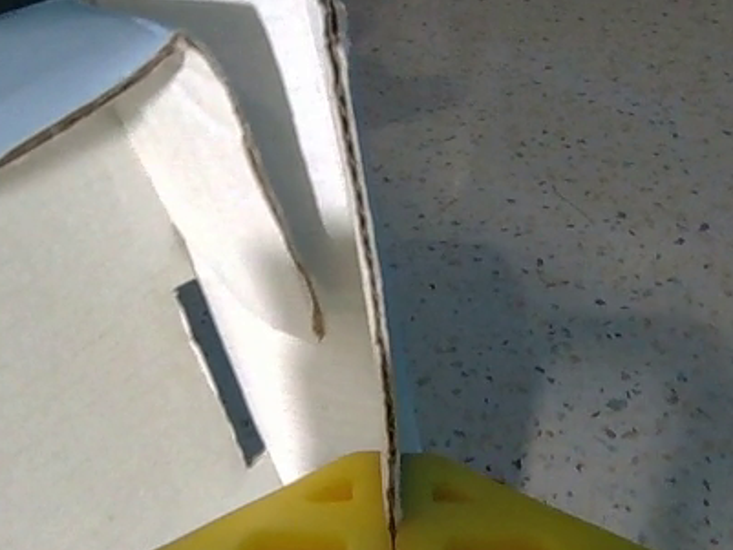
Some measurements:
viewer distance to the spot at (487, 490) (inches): 3.2
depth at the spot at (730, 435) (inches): 6.9
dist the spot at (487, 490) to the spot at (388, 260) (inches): 6.5
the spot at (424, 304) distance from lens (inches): 8.9
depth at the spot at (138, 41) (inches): 3.5
